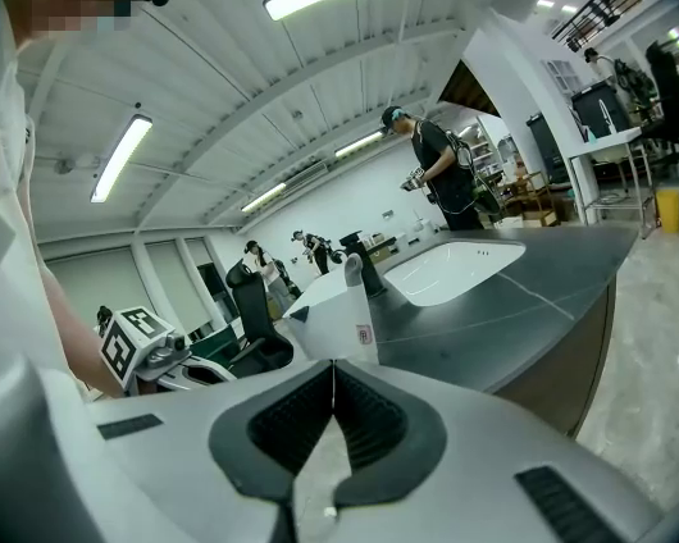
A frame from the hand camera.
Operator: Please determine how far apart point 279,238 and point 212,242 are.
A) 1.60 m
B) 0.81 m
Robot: A) 1.60 m
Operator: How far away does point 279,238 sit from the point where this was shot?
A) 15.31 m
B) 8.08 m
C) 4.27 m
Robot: C) 4.27 m
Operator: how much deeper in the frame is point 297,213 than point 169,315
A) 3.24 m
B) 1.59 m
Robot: B) 1.59 m
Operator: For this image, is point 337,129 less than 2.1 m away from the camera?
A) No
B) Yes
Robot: A) No
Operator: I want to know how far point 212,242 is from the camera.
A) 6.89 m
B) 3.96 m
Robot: B) 3.96 m
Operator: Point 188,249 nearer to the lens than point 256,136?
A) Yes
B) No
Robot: B) No
